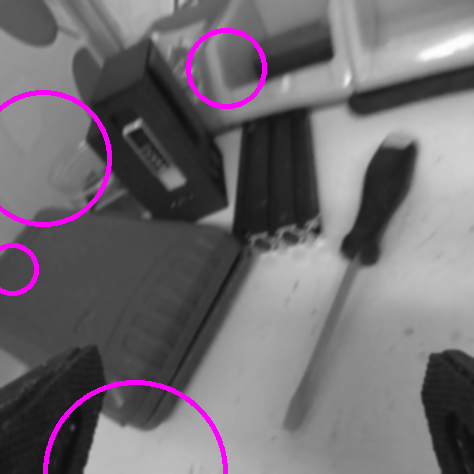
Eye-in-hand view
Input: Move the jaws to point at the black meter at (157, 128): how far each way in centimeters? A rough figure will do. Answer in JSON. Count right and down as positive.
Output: {"right_cm": -8, "down_cm": -1}
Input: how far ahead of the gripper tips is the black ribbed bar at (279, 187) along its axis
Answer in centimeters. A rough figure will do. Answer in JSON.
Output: {"estimate_cm": 21}
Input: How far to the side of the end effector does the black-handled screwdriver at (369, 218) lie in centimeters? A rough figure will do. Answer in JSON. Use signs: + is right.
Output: {"right_cm": 6}
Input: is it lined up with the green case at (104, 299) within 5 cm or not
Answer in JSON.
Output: {"estimate": false}
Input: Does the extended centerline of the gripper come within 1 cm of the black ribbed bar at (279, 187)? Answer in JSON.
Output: {"estimate": false}
